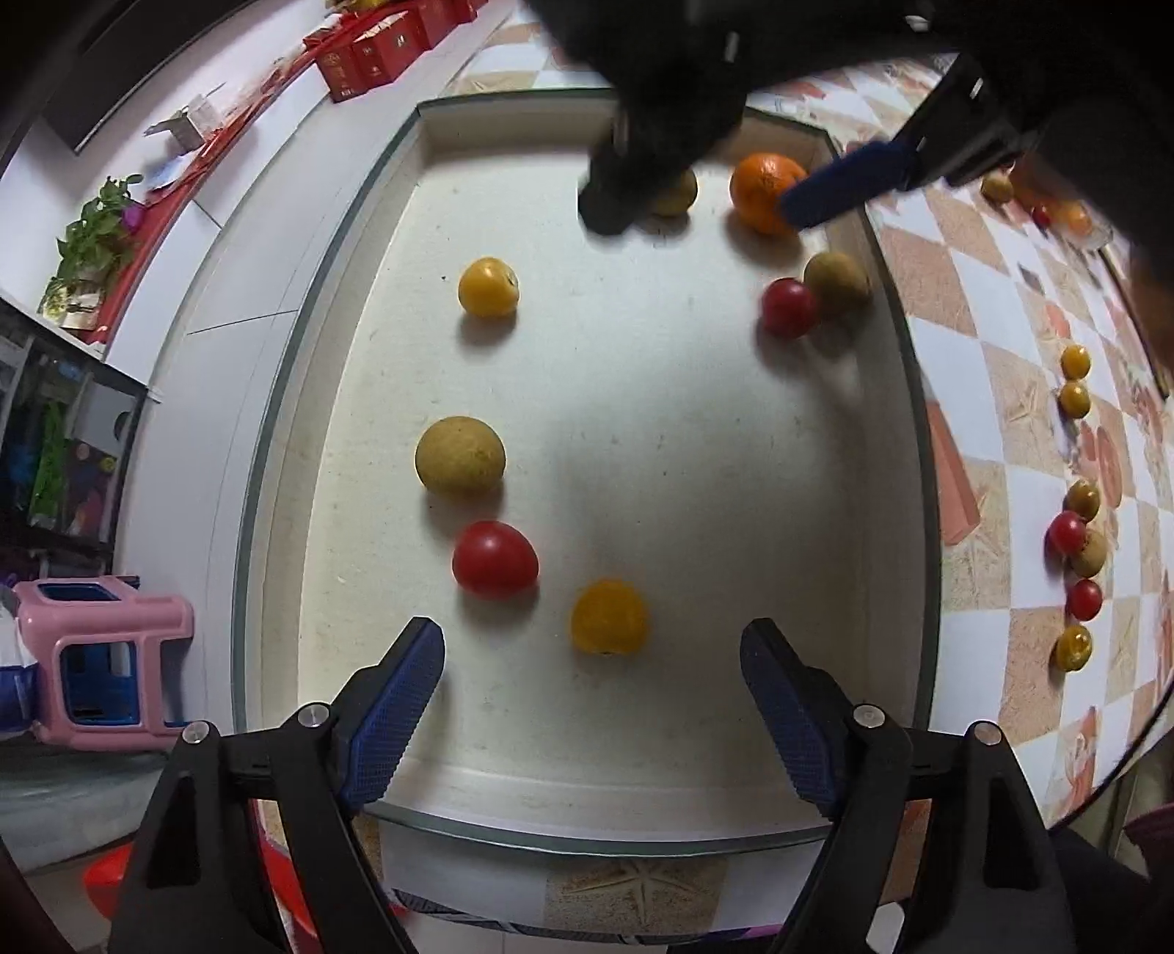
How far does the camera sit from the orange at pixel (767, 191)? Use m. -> 0.139 metres from the camera.
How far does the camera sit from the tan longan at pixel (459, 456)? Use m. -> 0.121 metres from the camera.
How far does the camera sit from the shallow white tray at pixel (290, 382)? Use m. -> 0.126 metres from the camera.
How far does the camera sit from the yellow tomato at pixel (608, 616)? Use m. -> 0.119 metres from the camera.
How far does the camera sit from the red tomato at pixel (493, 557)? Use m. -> 0.120 metres from the camera.
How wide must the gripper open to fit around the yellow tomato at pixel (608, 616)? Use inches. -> Probably around 0.9 inches.
